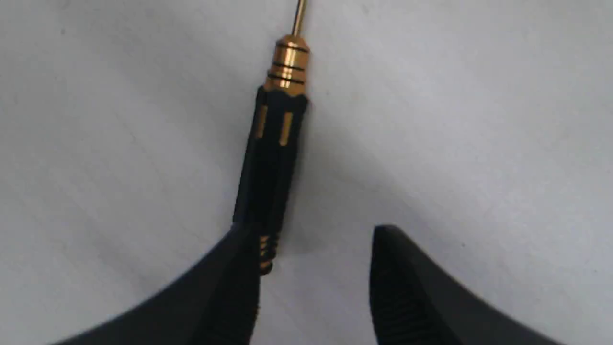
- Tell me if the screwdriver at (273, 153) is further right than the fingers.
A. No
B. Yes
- A.
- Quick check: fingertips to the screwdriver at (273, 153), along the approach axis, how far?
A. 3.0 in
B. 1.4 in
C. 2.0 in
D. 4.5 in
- B.
